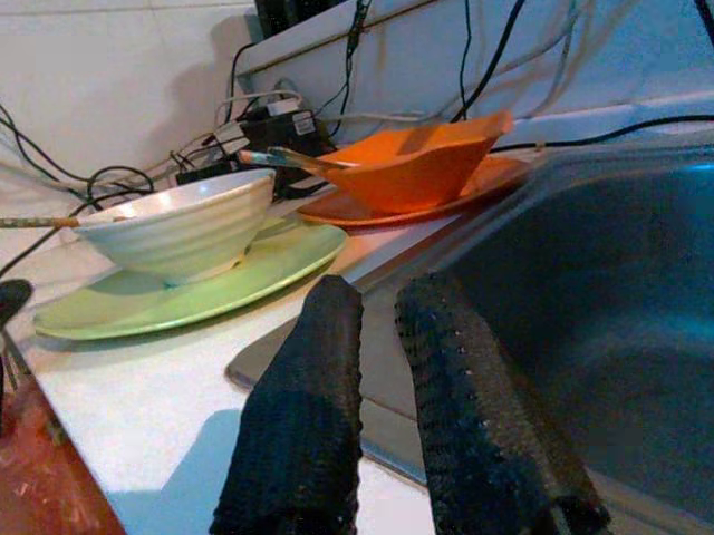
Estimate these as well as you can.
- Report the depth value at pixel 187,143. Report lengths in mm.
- Pixel 187,143 sits about 812 millimetres away.
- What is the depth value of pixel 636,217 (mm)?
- I'd estimate 388 millimetres.
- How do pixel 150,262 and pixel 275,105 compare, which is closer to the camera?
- Pixel 150,262 is nearer the lens.
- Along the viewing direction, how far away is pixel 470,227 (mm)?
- 338 millimetres.
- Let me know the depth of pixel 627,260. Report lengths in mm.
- 399 millimetres from the camera.
